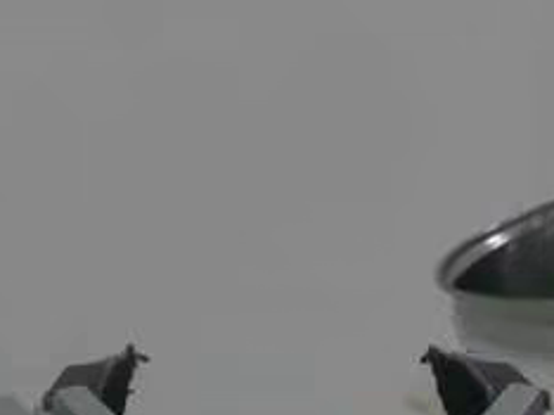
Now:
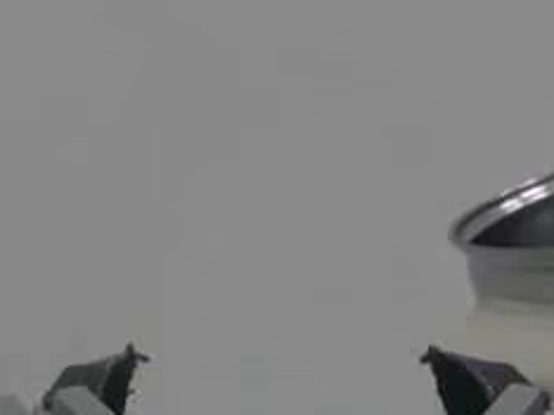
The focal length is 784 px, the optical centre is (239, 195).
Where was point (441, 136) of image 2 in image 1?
[432, 159]
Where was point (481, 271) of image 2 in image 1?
[464, 314]
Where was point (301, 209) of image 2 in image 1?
[293, 230]
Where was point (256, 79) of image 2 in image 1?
[251, 101]
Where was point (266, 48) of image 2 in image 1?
[260, 70]
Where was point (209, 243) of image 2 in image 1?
[201, 262]
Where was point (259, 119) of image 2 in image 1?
[252, 141]
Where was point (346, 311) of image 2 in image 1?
[336, 332]
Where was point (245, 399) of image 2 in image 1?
out of view
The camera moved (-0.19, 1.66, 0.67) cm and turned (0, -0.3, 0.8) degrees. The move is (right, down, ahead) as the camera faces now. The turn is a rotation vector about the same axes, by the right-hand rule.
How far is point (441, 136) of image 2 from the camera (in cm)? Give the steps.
In image 1: (432, 159)
Lens distortion: small
With the camera's turn undone = (432, 159) rotated by (0, 0.3, -0.8) degrees = (436, 156)
Disparity in y = 156 − 136 = 20 px
Pixels from centre = 156 − 195 = -39 px
Depth = (focal length × move down − pixels from centre × move ahead) ÷ disparity = (784 × 1.66 − (-39) × 0.67) ÷ 20 = (1301.44 − (-26.13)) ÷ 20 = 1327.57 ÷ 20 = 66.4 cm
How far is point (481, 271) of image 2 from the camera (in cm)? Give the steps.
In image 1: (464, 314)
Lens distortion: small
With the camera's turn undone = (464, 314) rotated by (0, 0.3, -0.8) degrees = (470, 311)
Disparity in y = 311 − 271 = 40 px
Pixels from centre = 311 − 195 = 116 px
Depth = (focal length × move down − pixels from centre × move ahead) ÷ disparity = (784 × 1.66 − 116 × 0.67) ÷ 40 = (1301.44 − 77.72) ÷ 40 = 1223.72 ÷ 40 = 30.6 cm
